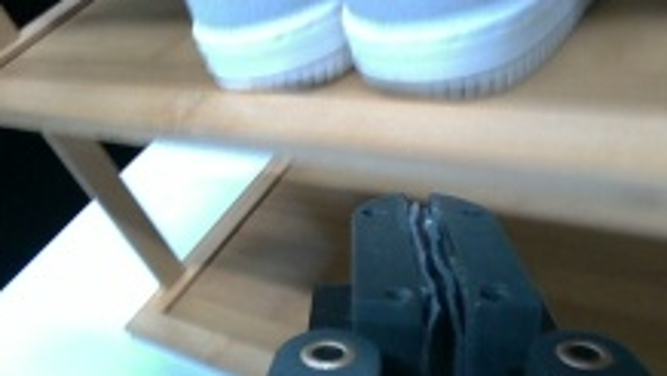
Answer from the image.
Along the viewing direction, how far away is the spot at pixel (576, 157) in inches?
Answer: 5.6 in.
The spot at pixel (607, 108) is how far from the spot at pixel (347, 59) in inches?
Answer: 3.1 in.
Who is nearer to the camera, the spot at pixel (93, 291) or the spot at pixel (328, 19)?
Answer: The spot at pixel (328, 19).
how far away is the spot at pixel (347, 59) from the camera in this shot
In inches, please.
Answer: 7.9 in.
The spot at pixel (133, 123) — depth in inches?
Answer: 9.1 in.
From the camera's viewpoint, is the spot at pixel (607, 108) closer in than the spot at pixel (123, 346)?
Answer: Yes.
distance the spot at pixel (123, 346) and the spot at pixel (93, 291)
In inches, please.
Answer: 2.8 in.
